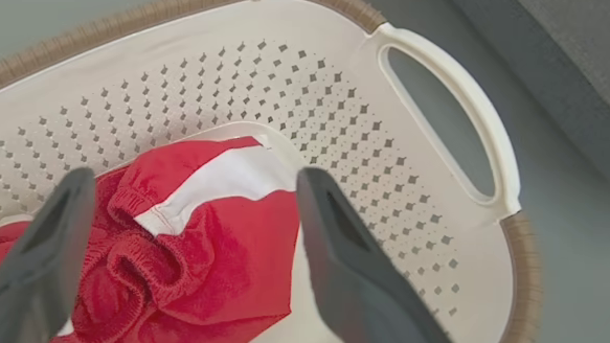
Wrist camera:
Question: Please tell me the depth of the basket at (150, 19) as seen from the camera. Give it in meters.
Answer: The camera is separated from the basket at (150, 19) by 0.248 m.

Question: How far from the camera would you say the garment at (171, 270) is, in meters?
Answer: From where the picture was taken, the garment at (171, 270) is about 0.281 m away.

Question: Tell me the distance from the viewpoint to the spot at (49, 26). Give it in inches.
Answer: The distance from the camera to the spot at (49, 26) is 14.0 in.

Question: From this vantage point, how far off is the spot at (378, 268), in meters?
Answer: Relative to the camera, the spot at (378, 268) sits at a depth of 0.088 m.

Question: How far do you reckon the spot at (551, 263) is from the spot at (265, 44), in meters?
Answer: The spot at (265, 44) lies at a distance from the spot at (551, 263) of about 0.304 m.

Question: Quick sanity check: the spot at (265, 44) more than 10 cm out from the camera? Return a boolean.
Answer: true

